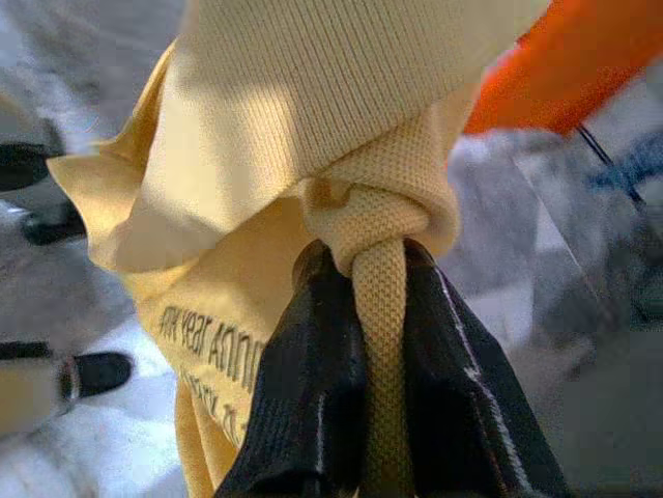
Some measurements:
Of the pair the spot at pixel (210, 102) and the spot at pixel (386, 413), the one farther out is the spot at pixel (210, 102).
The camera is separated from the spot at pixel (394, 433) by 6 cm.
The range offset of the spot at pixel (191, 275) beyond the spot at pixel (195, 144) is 7 cm.
In the real scene, the spot at pixel (394, 433) and the spot at pixel (20, 76) are separated by 93 cm, point to point.
